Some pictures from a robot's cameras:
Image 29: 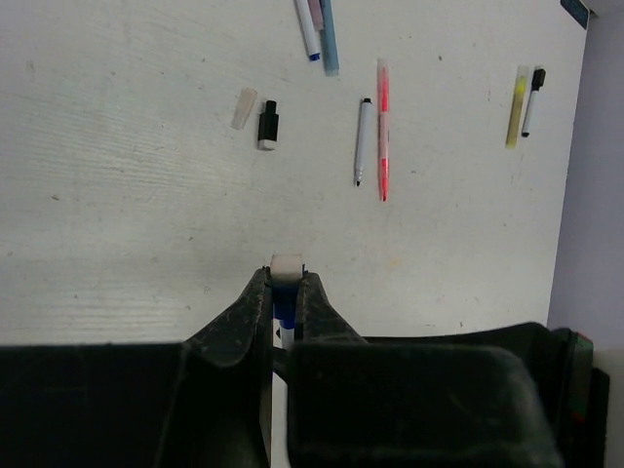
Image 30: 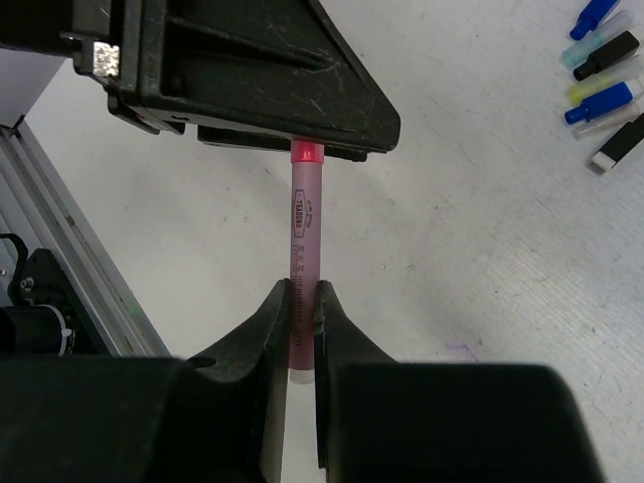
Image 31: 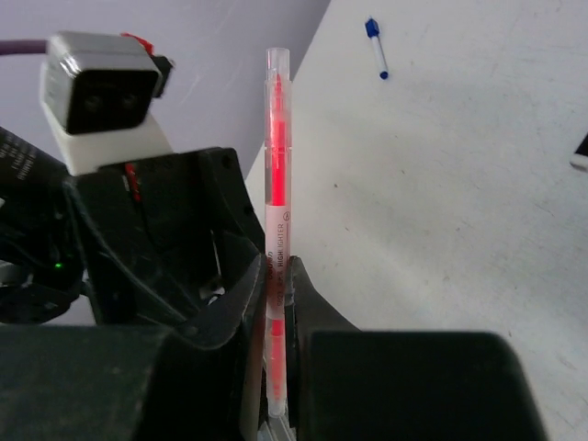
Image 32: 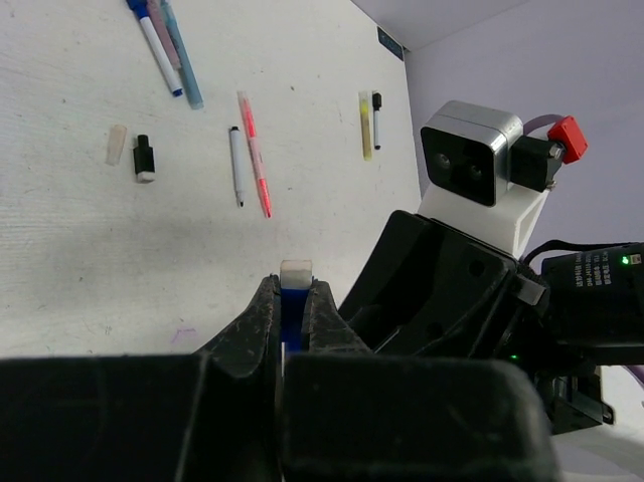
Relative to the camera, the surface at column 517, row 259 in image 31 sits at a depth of 10.7 in.
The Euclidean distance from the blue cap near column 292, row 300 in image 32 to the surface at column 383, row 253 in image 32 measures 3.4 in.
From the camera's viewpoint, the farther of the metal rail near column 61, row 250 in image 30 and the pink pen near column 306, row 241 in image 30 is the metal rail.
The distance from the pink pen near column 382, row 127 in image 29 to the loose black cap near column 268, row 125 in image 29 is 5.5 in.
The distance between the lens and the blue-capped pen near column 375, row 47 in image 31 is 18.3 in.
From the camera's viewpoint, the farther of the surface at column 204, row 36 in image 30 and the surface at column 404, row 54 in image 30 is the surface at column 404, row 54 in image 30.
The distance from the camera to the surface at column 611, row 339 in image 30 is 9.0 in.
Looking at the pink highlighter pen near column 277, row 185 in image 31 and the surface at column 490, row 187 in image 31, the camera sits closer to the pink highlighter pen near column 277, row 185 in image 31.
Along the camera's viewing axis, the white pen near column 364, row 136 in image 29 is 15.2 in out.
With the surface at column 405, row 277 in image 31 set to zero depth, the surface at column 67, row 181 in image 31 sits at -7.7 in.
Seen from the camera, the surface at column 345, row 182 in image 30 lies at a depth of 12.0 in.
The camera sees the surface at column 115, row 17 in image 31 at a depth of 21.2 in.
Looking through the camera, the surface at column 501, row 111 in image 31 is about 12.3 in away.
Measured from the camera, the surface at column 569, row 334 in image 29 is 5.2 in away.
